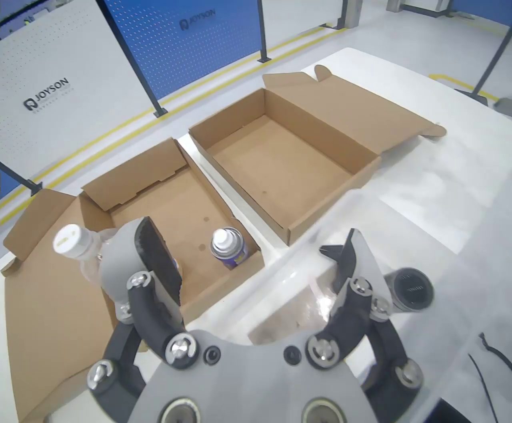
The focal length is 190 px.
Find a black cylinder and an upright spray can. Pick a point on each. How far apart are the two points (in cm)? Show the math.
Black cylinder: pixel (409, 287), depth ≈ 21.5 cm
Upright spray can: pixel (228, 245), depth ≈ 22.9 cm
Gap across the image ≈ 21.7 cm
Depth gap = 22.9 - 21.5 = 1.4 cm
Total distance = sqrt(gap across the image^2 + depth gap^2) = sqrt(21.7^2 + 1.4^2) = 21.7 cm
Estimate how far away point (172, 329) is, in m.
0.070
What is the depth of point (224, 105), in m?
1.934
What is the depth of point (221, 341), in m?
0.062
